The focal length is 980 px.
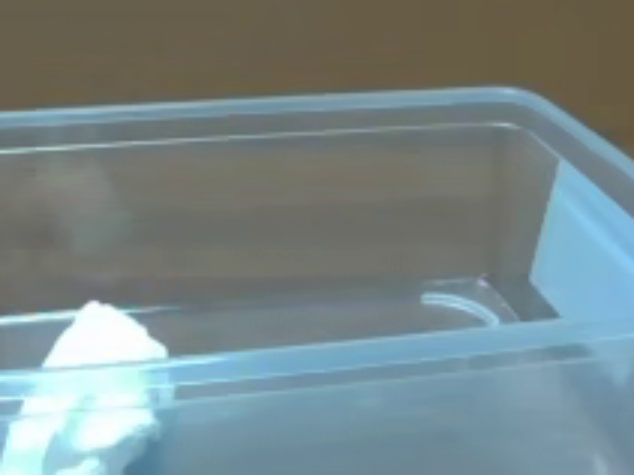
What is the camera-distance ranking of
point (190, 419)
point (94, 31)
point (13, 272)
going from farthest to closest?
point (94, 31) → point (13, 272) → point (190, 419)

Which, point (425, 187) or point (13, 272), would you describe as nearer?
point (13, 272)

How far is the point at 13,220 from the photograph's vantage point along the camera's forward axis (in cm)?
42.4

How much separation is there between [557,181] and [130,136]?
18.7cm

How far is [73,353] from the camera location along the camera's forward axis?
369 mm

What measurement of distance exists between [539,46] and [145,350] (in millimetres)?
386

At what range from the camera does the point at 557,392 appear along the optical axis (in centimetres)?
31.5

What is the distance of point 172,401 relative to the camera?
277mm

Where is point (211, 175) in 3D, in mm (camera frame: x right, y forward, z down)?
(-48, 440, -28)

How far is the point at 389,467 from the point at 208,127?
0.181 metres

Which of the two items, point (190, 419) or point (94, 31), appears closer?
point (190, 419)

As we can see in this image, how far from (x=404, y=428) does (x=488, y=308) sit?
0.599 feet

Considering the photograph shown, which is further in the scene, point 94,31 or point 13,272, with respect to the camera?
point 94,31

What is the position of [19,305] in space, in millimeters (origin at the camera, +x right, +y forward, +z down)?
(-138, 443, 31)

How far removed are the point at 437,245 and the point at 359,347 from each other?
0.674 ft

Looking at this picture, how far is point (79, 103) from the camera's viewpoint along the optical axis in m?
0.613

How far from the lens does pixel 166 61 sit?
0.609 metres

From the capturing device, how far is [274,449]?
29.8 cm

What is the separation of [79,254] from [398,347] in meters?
0.202

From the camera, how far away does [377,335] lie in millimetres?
458

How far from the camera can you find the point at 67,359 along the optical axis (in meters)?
0.366

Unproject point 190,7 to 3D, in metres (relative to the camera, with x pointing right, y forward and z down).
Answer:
(-0.079, 0.596, -0.143)

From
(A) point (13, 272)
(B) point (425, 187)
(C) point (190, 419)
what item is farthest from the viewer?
(B) point (425, 187)
